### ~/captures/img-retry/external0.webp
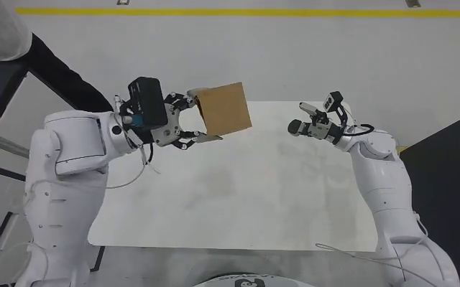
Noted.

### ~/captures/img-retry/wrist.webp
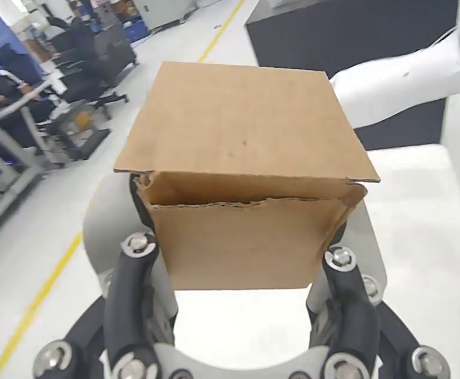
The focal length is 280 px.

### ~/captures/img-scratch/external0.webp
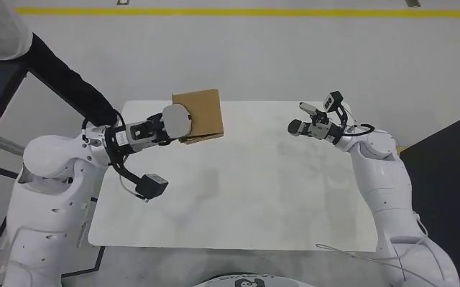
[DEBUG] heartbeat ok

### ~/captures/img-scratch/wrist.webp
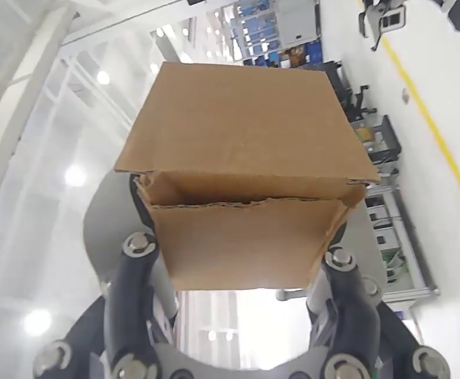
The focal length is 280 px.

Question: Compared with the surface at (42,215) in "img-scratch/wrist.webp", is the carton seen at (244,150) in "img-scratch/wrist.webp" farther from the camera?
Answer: No

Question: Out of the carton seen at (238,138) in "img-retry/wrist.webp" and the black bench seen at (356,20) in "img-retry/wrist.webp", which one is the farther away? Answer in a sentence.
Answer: The black bench sits farther back.

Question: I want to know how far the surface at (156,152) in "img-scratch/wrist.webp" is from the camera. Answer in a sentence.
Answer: It's about 95 millimeters away.

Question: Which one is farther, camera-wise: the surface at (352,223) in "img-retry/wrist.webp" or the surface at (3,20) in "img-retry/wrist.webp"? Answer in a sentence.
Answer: The surface at (3,20) in "img-retry/wrist.webp" is further.

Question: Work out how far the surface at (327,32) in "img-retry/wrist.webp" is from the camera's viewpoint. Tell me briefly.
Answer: 1020 millimeters or so.

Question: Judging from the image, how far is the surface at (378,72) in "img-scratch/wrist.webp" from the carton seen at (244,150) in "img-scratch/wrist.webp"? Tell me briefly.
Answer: 3507 millimeters

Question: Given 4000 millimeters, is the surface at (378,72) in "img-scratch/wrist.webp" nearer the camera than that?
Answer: Yes

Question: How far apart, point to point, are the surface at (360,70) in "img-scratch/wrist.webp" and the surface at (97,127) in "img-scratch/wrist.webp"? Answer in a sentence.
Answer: My estimate is 6364 millimeters.

